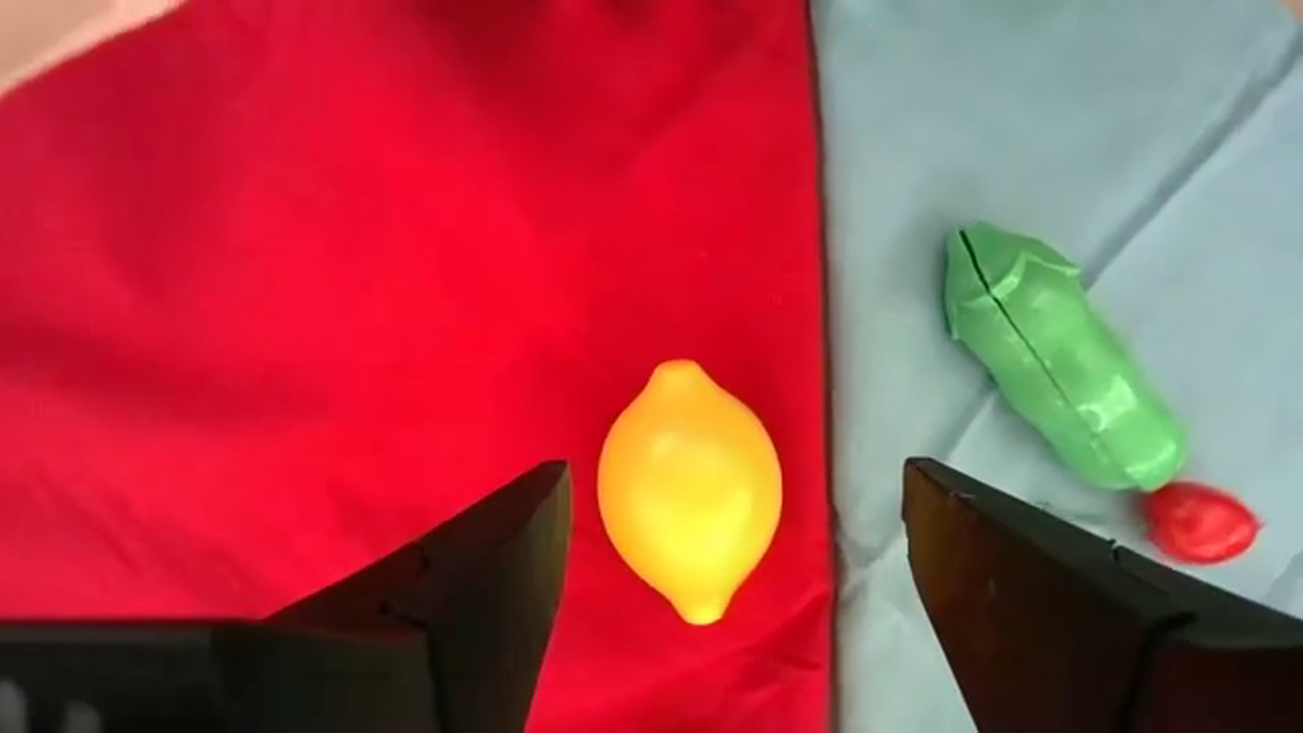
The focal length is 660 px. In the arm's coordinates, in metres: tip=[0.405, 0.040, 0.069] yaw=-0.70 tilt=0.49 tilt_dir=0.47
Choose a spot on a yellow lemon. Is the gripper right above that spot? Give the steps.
Yellow lemon: pixel (689, 489)
Where the gripper would land: (674, 477)
Gap right in the image ≈ 0.003 m
Gap up in the image ≈ -0.003 m
Image right, in the arm's axes = (cos(yaw), sin(yaw)) = (cos(-0.70), sin(-0.70)) = (0.765, -0.644)
Image up, in the arm's axes = (-sin(yaw), cos(yaw)) = (0.644, 0.765)
Move = gap right × image right + gap up × image up = 0.003 × (0.765, -0.644) + (-0.003) × (0.644, 0.765) = (0.000, -0.004) m
Goal = tip + move = (0.405, 0.040) + (0.000, -0.004) = (0.405, 0.036) m
Length of the move = √(0.000² + (-0.004)²) = 0.004 m
Lined up (within 0.02 m)? 0.004 < 0.02, so yes
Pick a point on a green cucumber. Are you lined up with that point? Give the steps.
Green cucumber: pixel (1059, 357)
Where the gripper would land: (674, 477)
Gap right in the image ≈ 0.102 m
Gap up in the image ≈ 0.028 m
Image right, in the arm's axes = (cos(yaw), sin(yaw)) = (cos(-0.70), sin(-0.70)) = (0.765, -0.644)
Image up, in the arm's axes = (-sin(yaw), cos(yaw)) = (0.644, 0.765)
Move = gap right × image right + gap up × image up = 0.102 × (0.765, -0.644) + 0.028 × (0.644, 0.765) = (0.096, -0.044) m
Goal = tip + move = (0.405, 0.040) + (0.096, -0.044) = (0.501, -0.004) m
Length of the move = √(0.096² + (-0.044)²) = 0.106 m
Lined up (within 0.02 m)? 0.106 ≥ 0.02, so no
